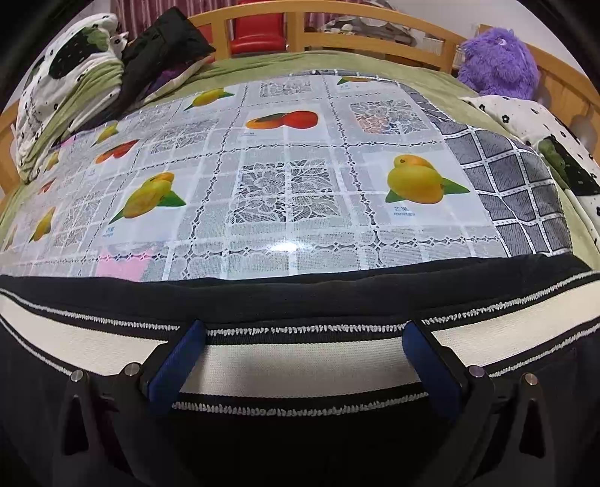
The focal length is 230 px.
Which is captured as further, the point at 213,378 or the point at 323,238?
the point at 323,238

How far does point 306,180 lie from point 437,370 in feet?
0.506

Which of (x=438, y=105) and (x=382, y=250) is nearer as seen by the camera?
(x=382, y=250)

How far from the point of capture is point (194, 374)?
8.7 centimetres

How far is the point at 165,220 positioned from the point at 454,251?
0.211m

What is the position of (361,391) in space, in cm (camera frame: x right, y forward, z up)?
(2.5, 8.6, -5.9)

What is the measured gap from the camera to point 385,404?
3.25 inches

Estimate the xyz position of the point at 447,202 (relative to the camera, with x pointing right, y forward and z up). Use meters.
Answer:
(0.115, 0.157, 0.042)

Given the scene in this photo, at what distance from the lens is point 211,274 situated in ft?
0.417

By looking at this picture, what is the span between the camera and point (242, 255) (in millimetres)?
135

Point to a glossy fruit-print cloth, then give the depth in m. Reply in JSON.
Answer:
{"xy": [284, 157], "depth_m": 0.192}

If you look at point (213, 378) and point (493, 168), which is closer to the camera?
point (213, 378)

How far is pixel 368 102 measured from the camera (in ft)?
0.795

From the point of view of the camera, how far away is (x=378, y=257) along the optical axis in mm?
131

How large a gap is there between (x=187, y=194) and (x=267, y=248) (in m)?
0.095

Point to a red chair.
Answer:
[257, 32]

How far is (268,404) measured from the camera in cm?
8.3

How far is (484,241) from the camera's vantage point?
0.442ft

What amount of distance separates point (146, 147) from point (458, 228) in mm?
346
